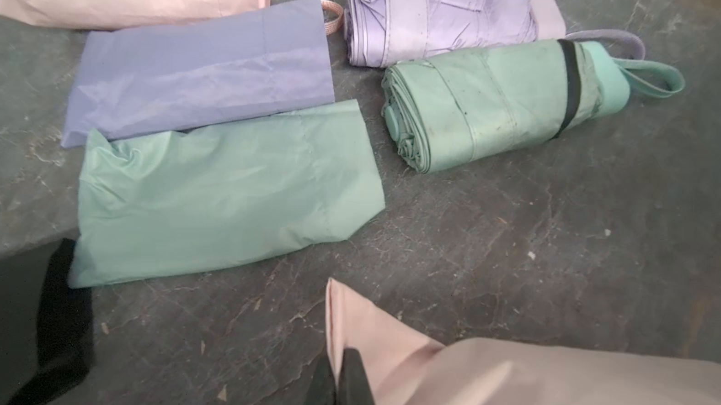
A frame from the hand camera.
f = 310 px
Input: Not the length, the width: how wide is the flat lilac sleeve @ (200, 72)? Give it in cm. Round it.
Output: approximately 7cm
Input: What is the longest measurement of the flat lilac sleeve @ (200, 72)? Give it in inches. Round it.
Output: approximately 6in
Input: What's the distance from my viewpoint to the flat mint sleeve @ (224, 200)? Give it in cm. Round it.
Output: approximately 18cm
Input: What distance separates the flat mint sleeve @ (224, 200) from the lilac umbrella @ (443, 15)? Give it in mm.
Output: approximately 185mm
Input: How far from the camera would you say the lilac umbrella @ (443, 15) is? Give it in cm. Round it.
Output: approximately 21cm
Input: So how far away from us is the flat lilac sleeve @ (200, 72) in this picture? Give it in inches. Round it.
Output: approximately 7in
